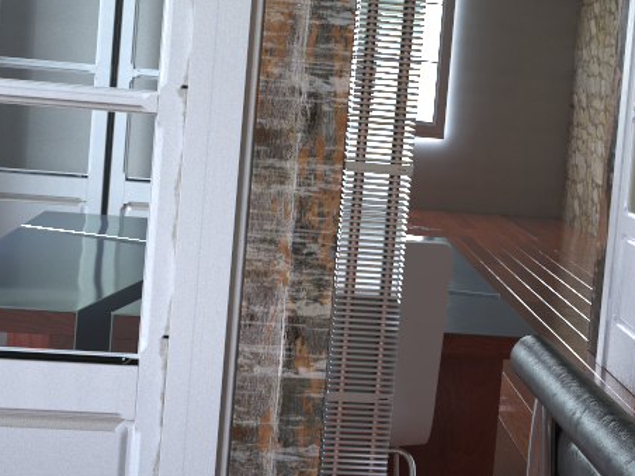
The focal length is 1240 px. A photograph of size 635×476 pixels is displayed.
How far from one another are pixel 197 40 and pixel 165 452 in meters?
0.70

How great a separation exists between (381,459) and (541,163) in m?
9.99

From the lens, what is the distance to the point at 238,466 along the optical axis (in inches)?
86.1

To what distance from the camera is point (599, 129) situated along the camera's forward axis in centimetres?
1066

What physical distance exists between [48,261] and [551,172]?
10.1 meters

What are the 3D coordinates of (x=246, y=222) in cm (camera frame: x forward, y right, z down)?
(216, -12, -3)

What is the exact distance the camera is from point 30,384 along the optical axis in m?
2.18

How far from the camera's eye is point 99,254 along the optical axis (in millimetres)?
2168

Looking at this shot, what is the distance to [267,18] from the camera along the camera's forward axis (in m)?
2.08

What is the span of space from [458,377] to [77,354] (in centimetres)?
144

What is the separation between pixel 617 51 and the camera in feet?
18.9

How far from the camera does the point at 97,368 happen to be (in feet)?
7.15

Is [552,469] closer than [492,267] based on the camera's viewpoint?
Yes

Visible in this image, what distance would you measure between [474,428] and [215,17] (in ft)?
5.52

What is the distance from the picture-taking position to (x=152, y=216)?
2156mm

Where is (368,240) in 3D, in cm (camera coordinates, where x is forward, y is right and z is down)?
(212, 9, 0)

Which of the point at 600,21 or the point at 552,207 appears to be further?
the point at 552,207

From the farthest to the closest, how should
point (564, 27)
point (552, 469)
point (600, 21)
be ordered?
point (564, 27) → point (600, 21) → point (552, 469)

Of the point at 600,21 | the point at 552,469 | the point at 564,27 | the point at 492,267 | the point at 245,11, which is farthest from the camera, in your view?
the point at 564,27

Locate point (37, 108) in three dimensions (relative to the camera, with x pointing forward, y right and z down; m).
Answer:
(2.13, -0.47, -0.22)

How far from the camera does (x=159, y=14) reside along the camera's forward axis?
2116mm

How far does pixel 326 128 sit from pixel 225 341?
404 millimetres

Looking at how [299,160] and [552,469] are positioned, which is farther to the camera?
[299,160]
